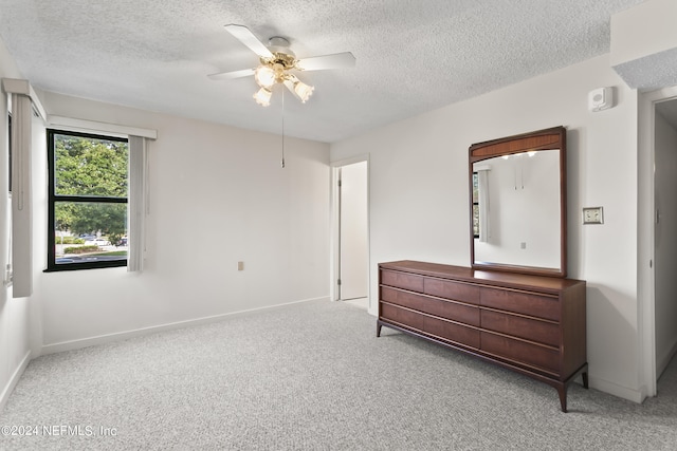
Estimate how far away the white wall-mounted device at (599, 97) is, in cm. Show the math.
Endpoints: (587, 99), (614, 99)
True span ~ 18.9 cm
Span in pixels = 614 - 587 = 27 px
Focal length ~ 320 px
Distance from the camera = focal length * true span / span in pixels = 320 * 18.9 / 27 = 224.0 cm
